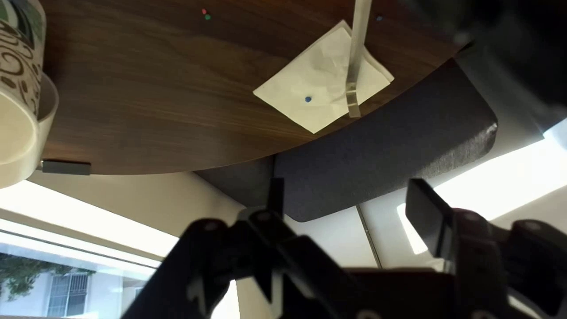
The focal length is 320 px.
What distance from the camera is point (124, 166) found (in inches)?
16.77

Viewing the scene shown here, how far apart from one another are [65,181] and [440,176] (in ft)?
4.841

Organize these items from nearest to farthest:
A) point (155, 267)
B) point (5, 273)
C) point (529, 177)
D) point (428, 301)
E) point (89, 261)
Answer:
point (428, 301), point (5, 273), point (89, 261), point (155, 267), point (529, 177)

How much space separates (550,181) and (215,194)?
1.453 metres

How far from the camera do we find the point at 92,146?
0.383 meters

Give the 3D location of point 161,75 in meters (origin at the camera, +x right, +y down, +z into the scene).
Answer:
(-0.123, -0.084, 0.321)

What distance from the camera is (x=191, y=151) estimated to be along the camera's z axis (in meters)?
0.427

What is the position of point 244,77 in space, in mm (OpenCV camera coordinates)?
(-43, -88, 342)

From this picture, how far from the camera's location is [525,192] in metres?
1.407

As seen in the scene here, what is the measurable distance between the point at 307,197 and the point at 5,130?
1221 millimetres

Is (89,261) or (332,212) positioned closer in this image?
(89,261)

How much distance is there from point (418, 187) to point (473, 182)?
5.118 feet

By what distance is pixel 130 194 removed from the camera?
39.19 inches

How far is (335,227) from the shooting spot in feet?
5.211

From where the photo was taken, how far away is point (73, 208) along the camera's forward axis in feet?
2.766

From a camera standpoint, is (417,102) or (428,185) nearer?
(428,185)

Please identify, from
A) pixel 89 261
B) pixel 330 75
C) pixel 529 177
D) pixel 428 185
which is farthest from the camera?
pixel 529 177

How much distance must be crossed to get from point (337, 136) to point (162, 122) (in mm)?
1030

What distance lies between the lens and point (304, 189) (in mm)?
1383

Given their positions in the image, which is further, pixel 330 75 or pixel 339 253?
pixel 339 253

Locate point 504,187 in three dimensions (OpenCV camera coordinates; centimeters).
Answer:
(96.9, 11.8, 144.1)

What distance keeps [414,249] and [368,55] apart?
4.336 feet

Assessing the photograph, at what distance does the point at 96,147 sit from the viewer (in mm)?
387
